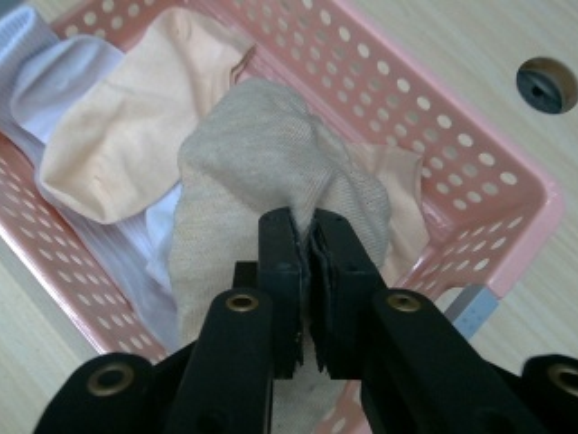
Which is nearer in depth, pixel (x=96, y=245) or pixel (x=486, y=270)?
pixel (x=486, y=270)
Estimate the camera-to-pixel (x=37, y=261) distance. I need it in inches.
6.7 inches
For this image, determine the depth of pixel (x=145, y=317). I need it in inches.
8.8 inches
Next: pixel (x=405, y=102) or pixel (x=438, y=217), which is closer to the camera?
pixel (x=405, y=102)
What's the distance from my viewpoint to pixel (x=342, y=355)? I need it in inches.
3.2 inches
